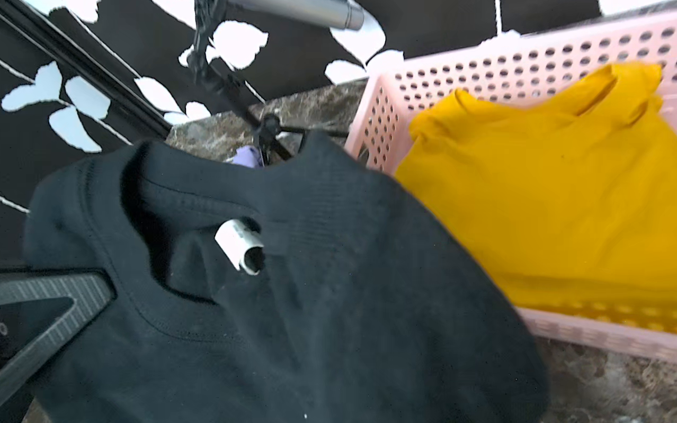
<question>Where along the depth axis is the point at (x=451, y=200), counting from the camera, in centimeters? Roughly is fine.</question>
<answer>Roughly 35 centimeters from the viewpoint.</answer>
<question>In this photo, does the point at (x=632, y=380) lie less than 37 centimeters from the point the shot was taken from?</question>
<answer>Yes.</answer>
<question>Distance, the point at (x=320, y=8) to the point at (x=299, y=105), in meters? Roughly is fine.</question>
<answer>Somewhere around 0.23 meters.</answer>
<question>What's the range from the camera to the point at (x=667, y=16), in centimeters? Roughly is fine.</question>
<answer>About 27 centimeters from the camera.</answer>
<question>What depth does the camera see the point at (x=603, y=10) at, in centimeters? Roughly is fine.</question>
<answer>It's 39 centimeters away.</answer>
